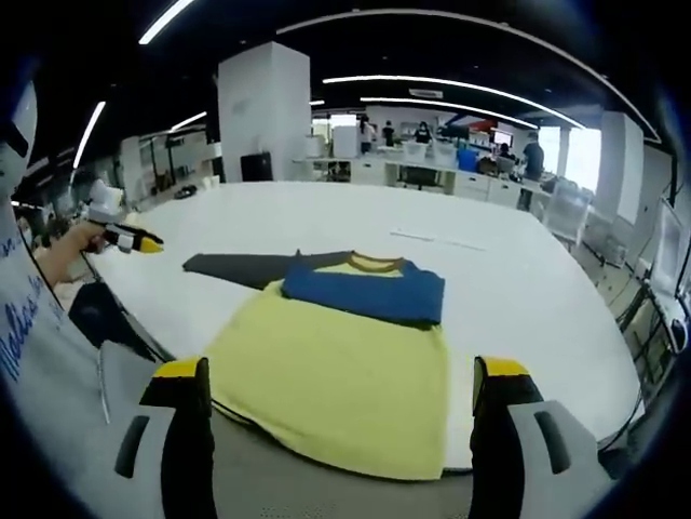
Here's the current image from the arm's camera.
which is deeper pixel (x=281, y=371) or pixel (x=351, y=122) pixel (x=351, y=122)
Need the closer of pixel (x=408, y=105) and pixel (x=416, y=348) to the camera. pixel (x=416, y=348)
Please tell me the depth of pixel (x=168, y=164) as seen from the camera. I need it in cm. 401
Of pixel (x=319, y=111) and pixel (x=231, y=128), which one is farther from the camera? pixel (x=319, y=111)
